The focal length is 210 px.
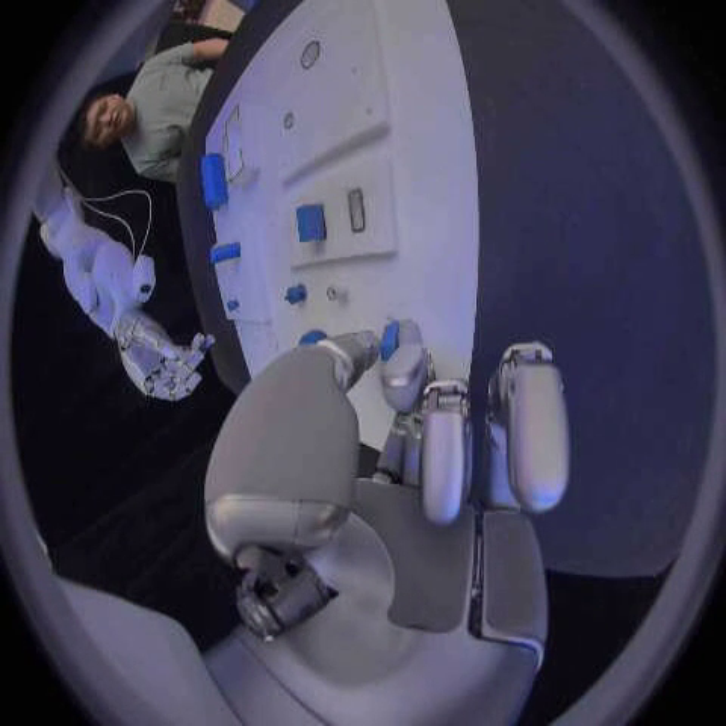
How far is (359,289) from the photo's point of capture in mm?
152

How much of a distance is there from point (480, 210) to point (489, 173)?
0.061 ft

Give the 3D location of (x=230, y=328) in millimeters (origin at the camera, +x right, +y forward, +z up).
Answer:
(-264, 350, 54)

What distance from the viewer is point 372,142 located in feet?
0.34

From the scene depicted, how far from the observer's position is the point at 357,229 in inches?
4.94

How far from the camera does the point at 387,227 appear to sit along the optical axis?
0.12m

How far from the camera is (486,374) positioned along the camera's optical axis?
0.393 ft

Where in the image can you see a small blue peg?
[390, 338]

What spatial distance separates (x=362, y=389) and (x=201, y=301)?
20.48 inches

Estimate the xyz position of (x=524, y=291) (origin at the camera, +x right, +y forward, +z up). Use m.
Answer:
(0.089, 0.091, 0.032)

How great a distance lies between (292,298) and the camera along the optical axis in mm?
181

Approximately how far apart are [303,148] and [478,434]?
225 mm

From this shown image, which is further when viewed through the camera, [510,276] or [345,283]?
[345,283]

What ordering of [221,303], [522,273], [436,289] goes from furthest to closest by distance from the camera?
1. [221,303]
2. [436,289]
3. [522,273]

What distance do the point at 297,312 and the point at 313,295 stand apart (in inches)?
1.33

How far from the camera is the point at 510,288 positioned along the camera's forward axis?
95 millimetres

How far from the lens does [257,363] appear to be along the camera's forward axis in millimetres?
313

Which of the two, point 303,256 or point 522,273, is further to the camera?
point 303,256
